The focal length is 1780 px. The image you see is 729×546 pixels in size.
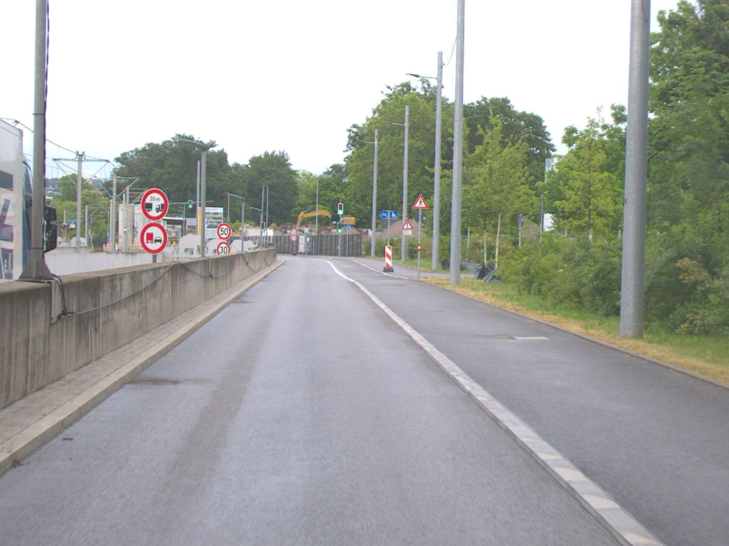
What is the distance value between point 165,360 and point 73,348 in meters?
3.51

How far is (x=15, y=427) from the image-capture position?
41.3 feet

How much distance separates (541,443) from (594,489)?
7.51 ft

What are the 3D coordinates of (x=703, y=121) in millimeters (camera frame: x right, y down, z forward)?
(7371, -3284, 38816)

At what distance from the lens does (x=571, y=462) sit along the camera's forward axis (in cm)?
1156

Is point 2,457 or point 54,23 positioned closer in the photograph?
point 2,457

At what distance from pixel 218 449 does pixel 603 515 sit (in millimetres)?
3541

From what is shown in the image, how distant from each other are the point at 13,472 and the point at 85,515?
1.60 metres

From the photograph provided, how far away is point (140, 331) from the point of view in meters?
23.4

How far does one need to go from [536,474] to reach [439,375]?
7958mm

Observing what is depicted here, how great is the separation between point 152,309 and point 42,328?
9.42 m

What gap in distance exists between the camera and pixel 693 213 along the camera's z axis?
116ft

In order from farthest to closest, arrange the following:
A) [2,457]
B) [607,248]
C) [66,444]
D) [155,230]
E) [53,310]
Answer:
[607,248] > [155,230] > [53,310] > [66,444] > [2,457]

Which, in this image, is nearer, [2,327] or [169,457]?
[169,457]

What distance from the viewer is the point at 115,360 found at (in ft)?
62.9

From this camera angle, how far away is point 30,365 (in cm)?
1483

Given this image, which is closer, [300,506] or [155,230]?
[300,506]

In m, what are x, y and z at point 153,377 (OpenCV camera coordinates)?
(-2.17, 1.07, 18.40)

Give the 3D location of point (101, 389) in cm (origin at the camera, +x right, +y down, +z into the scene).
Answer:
(-235, 104, 1597)

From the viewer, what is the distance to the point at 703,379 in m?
17.9

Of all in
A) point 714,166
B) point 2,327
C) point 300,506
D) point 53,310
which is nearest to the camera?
point 300,506

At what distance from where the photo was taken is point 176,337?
23.7 metres

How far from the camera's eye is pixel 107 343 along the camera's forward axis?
66.0 ft
